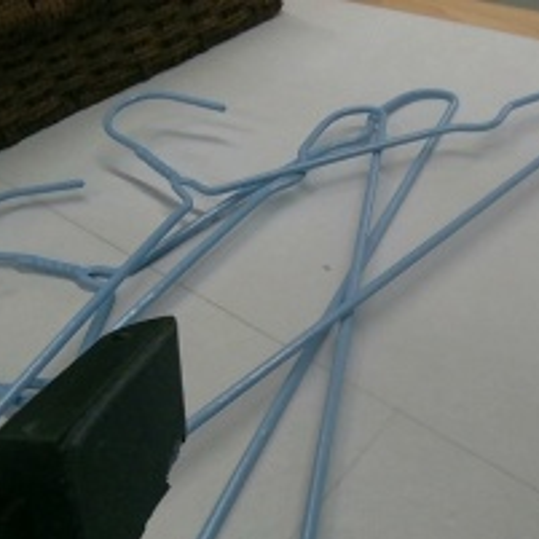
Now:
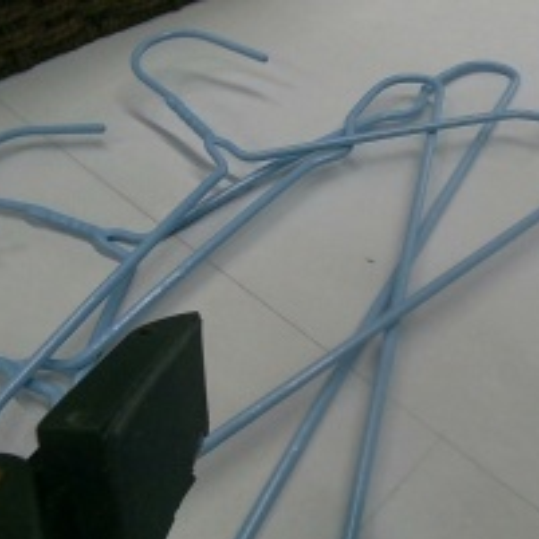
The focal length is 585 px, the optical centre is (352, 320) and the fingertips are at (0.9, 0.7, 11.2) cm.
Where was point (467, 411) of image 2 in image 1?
[421, 385]
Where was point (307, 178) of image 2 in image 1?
[265, 205]
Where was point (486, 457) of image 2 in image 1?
[441, 423]
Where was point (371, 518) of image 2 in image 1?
[335, 486]
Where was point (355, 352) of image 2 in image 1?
[315, 345]
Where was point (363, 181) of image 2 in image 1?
[317, 202]
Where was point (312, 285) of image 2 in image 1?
[274, 293]
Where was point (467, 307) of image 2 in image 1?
[417, 295]
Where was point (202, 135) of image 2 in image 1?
[169, 177]
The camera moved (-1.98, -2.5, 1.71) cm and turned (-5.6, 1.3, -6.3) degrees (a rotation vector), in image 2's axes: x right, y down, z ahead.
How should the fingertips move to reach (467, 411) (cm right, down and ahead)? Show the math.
Match in image 1: (421, 385)
Lens distortion: small
Corrected for the turn = (421, 385) rotated by (5.6, -1.3, 6.3) degrees = (403, 334)
Parallax in y = 334 - 411 = -77 px
Pixels from centre = 334 - 320 = 14 px
Depth = (focal length * move down - pixels from centre * move ahead) / parallax = (585 * (-2.5) - 14 * 1.71) / (-77) = (-1462.5 - 23.94) / (-77) = -1486.44 / (-77) = 19.3 cm
Right of the camera = (x - centre x) * depth / focal length = (467 - 352) * 19.3 / 585 = 3.8 cm
Down from the camera = (y - centre y) * depth / focal length = (411 - 320) * 19.3 / 585 = 3.0 cm
Offset = (right, down, depth) - fingertips = (3.8, 3.0, 19.3) - (0.9, 0.7, 11.2) = (2.9, 2.3, 8.1) cm
Between the fingers? no
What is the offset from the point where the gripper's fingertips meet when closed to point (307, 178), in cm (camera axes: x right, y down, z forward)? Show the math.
Match in image 1: (265, 205)
Lens distortion: small
Corrected for the turn = (265, 205) rotated by (5.6, -1.3, 6.3) degrees = (266, 134)
Parallax in y = 134 - 178 = -44 px
Pixels from centre = 134 - 320 = -186 px
Depth = (focal length * move down - pixels from centre * move ahead) / parallax = (585 * (-2.5) - (-186) * 1.71) / (-44) = (-1462.5 - (-318.06)) / (-44) = -1144.44 / (-44) = 26.0 cm
Right of the camera = (x - centre x) * depth / focal length = (307 - 352) * 26.0 / 585 = -2.0 cm
Down from the camera = (y - centre y) * depth / focal length = (178 - 320) * 26.0 / 585 = -6.3 cm
Offset = (right, down, depth) - fingertips = (-2.0, -6.3, 26.0) - (0.9, 0.7, 11.2) = (-2.9, -7.0, 14.8) cm
Between the fingers? no
